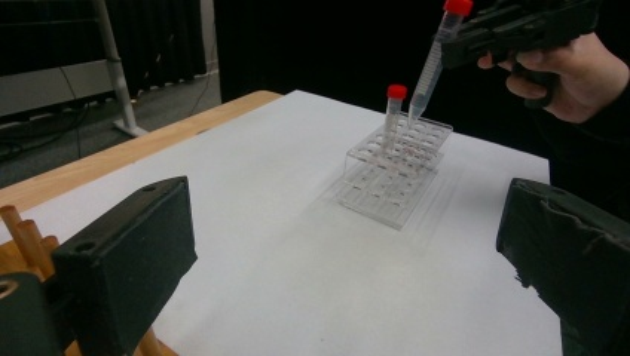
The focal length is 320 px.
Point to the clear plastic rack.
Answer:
(398, 168)

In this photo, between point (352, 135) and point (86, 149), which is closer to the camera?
point (352, 135)

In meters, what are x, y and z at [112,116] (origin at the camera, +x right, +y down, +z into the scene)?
(-1.223, -0.376, 1.933)

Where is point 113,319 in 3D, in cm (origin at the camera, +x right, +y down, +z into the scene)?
(-3.7, 2.6, 5.8)

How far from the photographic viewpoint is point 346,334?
253 mm

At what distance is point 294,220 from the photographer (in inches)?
14.24

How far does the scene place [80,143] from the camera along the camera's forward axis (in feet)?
5.421

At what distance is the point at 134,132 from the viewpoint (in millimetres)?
1713

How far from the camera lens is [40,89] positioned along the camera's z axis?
1403mm

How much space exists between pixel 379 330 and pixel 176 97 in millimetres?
2367

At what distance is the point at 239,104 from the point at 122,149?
0.835 feet

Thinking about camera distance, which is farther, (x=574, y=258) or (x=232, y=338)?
(x=232, y=338)

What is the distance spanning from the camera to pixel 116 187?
38.4 cm

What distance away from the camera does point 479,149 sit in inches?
21.42

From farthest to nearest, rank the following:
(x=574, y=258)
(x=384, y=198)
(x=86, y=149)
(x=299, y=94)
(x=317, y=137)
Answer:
(x=86, y=149) > (x=299, y=94) > (x=317, y=137) > (x=384, y=198) > (x=574, y=258)

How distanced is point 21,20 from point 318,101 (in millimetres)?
1724

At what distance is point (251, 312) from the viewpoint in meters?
0.263

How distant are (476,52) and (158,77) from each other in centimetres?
247.0
